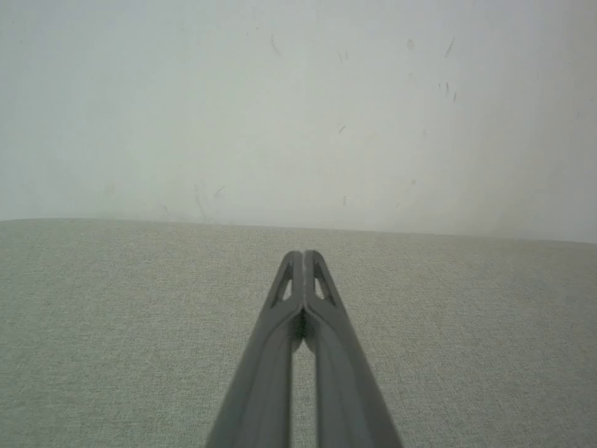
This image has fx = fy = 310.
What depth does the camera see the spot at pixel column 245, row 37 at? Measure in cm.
It's about 42.8 cm away.

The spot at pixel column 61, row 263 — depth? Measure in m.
It's 0.323 m away.

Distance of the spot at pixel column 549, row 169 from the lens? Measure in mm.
It's roughly 570 mm from the lens.

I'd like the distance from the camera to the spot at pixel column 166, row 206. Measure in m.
Roughly 0.554 m from the viewpoint.

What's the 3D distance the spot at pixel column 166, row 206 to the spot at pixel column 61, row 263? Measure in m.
Best guess: 0.242 m.

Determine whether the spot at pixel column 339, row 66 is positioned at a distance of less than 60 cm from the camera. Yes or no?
yes

